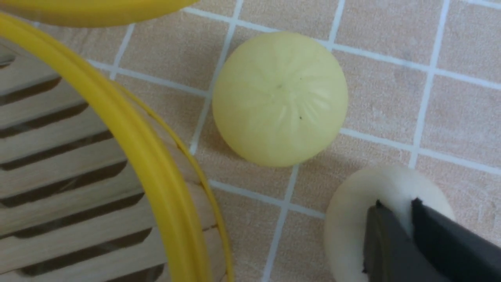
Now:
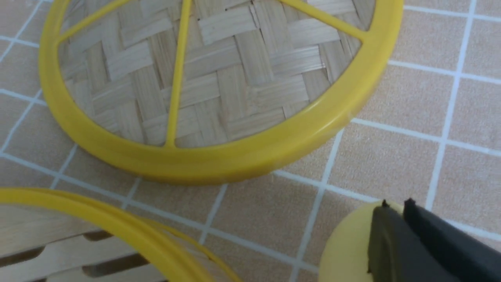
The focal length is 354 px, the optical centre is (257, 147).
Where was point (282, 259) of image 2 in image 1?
[194, 93]
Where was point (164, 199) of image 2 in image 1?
[67, 43]
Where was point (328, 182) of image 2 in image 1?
[239, 18]
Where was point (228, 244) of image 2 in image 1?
[139, 82]
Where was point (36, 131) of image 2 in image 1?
out of view
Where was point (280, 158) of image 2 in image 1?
out of view
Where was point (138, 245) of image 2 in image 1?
[18, 41]
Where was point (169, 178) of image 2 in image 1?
[67, 15]
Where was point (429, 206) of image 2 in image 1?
[333, 35]
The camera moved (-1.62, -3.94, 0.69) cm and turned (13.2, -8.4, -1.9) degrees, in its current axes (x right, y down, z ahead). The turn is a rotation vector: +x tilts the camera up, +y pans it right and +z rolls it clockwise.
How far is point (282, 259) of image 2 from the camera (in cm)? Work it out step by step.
Same point in image 1: (194, 93)
Lens distortion: small
Corrected for the turn = (194, 93) rotated by (-13.2, 8.4, 1.9) degrees = (248, 174)
Disparity in y = 174 - 259 = -85 px
Pixels from centre = 174 - 147 = 27 px
Depth = (focal length * move down - pixels from centre * move ahead) / disparity = (354 * (-3.94) - 27 * 0.69) / (-85) = (-1394.76 - 18.63) / (-85) = -1413.39 / (-85) = 16.6 cm
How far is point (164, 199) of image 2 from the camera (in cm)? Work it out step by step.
Same point in image 1: (67, 43)
Lens distortion: small
Corrected for the turn = (67, 43) rotated by (-13.2, 8.4, 1.9) degrees = (137, 126)
Disparity in y = 126 - 199 = -73 px
Pixels from centre = 126 - 147 = -21 px
Depth = (focal length * move down - pixels from centre * move ahead) / disparity = (354 * (-3.94) - (-21) * 0.69) / (-73) = (-1394.76 - (-14.49)) / (-73) = -1380.27 / (-73) = 18.9 cm
